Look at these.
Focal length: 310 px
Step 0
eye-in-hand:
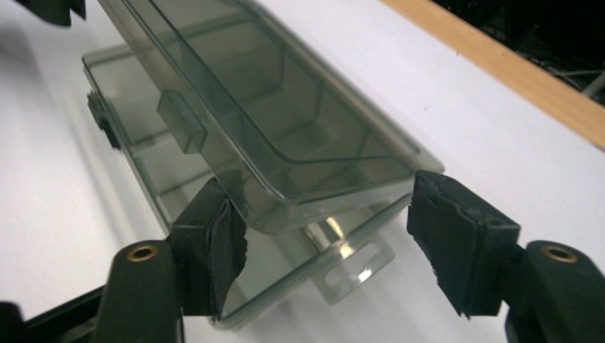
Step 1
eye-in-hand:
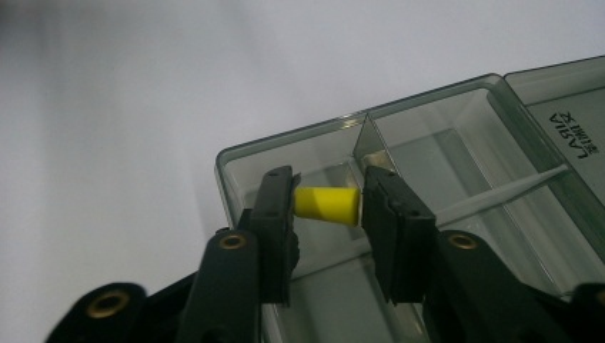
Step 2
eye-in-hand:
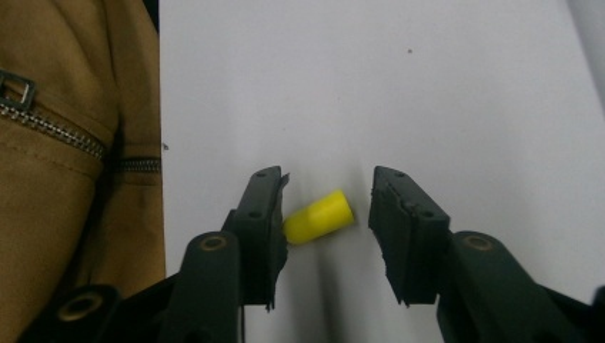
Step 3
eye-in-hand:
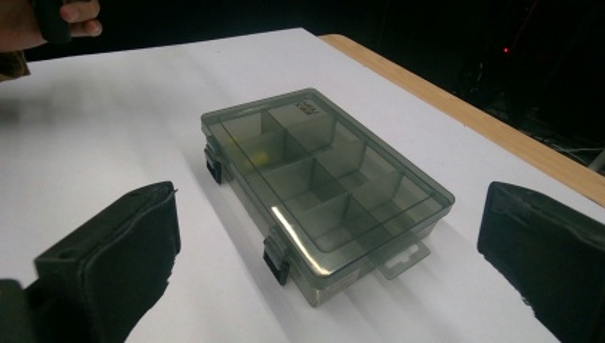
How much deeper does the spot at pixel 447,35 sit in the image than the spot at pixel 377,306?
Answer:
128.7 centimeters
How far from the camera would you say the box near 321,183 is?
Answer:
26.9 centimeters
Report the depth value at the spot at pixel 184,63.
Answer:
48.1 centimeters
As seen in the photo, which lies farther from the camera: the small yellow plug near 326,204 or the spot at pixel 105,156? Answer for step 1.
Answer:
the spot at pixel 105,156
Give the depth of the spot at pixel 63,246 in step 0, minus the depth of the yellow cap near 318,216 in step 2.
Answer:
6.5 centimeters
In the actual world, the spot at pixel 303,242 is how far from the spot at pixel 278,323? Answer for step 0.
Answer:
4.5 centimeters
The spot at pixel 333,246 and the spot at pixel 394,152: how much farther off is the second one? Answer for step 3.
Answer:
8.4 centimeters
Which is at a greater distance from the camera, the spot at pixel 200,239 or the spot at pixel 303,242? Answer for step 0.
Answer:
the spot at pixel 303,242
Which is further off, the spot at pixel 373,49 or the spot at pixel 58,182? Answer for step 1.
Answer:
the spot at pixel 373,49
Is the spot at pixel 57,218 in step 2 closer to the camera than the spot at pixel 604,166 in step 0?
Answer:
yes
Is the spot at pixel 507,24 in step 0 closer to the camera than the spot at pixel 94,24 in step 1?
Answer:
no
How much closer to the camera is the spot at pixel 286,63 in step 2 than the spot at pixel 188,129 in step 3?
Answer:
23.1 centimeters
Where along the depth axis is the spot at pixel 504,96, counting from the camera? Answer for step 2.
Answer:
11.7 centimeters
